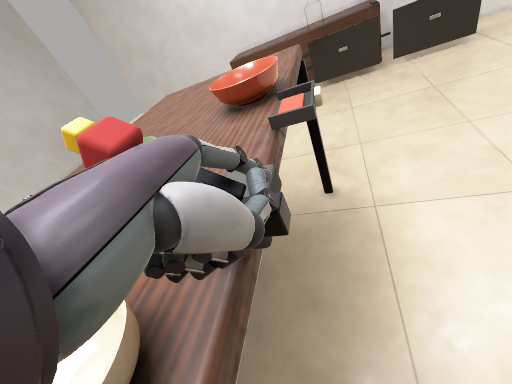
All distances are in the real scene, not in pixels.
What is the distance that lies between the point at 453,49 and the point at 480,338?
8.341ft

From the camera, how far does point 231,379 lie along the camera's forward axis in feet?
0.606

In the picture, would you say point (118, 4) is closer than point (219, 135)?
No

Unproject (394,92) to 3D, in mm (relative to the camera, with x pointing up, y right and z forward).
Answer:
(834, 1160, 1953)

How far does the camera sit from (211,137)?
0.510m

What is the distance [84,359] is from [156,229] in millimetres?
215

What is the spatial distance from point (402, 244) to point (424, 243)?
0.078 meters

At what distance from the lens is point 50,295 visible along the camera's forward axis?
4.8 cm

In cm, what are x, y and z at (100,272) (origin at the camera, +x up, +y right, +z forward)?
(-1.9, -3.8, 5.6)

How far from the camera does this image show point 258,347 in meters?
0.891

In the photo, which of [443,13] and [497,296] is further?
[443,13]

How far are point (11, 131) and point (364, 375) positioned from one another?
481.9 centimetres

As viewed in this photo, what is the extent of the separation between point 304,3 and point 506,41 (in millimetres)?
1897

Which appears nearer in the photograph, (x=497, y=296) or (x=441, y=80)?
(x=497, y=296)

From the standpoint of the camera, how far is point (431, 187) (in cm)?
113.7

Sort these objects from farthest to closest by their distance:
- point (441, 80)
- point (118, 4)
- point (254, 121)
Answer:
point (118, 4) > point (441, 80) > point (254, 121)

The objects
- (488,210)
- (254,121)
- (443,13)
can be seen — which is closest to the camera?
(254,121)

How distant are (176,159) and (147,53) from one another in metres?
4.092

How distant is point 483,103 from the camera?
1.448 m

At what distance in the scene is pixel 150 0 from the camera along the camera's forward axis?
2903 mm

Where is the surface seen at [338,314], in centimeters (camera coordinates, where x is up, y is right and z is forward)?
(-46.0, 31.0, 87.5)

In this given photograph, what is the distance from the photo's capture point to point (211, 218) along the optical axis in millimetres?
90

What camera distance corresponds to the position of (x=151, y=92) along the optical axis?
3.744 meters
